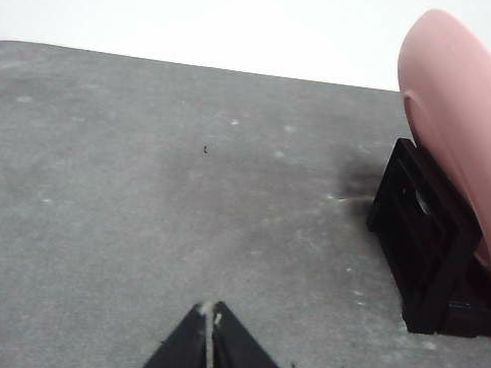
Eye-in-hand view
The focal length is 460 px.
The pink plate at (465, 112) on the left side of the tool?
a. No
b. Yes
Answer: a
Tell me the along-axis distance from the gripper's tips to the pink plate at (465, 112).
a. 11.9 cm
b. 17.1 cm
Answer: a
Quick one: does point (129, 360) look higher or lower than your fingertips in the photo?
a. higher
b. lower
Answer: b
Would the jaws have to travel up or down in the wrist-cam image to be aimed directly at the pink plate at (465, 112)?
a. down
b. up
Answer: b
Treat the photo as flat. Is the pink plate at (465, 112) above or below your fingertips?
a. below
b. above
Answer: b
